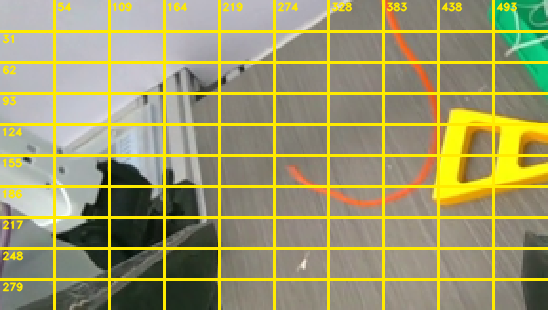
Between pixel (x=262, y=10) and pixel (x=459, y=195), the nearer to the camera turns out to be pixel (x=459, y=195).
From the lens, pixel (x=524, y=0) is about 53 cm away.
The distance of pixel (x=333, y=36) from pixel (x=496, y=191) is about 33 cm.
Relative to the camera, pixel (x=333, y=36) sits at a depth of 72 cm.
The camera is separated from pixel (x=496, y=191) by 48 cm.
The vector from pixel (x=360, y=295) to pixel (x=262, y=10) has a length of 46 cm.
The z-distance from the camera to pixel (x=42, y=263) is 82 cm.
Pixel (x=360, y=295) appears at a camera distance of 51 cm.
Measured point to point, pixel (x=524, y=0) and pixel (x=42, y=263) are 68 cm apart.
